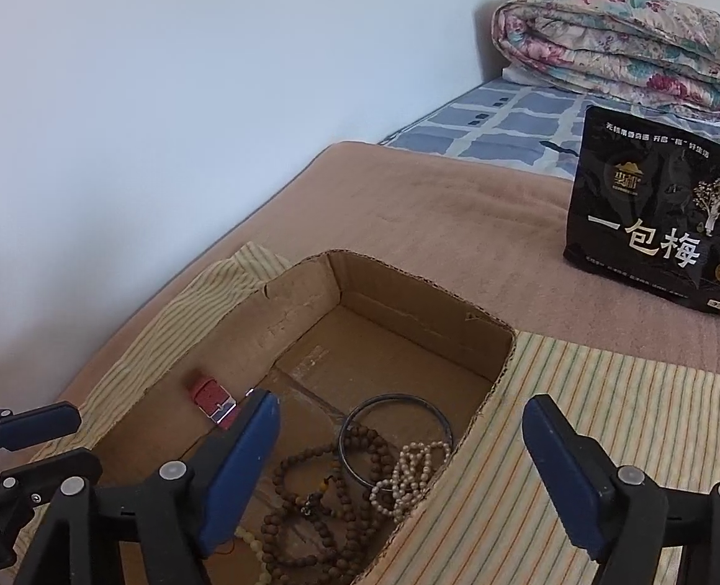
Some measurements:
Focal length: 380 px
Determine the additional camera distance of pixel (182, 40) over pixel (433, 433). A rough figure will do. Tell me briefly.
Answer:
0.11 m farther.
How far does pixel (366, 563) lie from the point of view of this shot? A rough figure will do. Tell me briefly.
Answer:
Approximately 0.18 m.
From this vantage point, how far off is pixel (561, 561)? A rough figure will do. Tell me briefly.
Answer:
0.15 m, roughly.
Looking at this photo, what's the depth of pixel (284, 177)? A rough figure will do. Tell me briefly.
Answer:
The camera is 0.54 m from pixel (284, 177).
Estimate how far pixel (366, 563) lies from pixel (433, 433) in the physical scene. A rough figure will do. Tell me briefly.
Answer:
0.09 m or so.
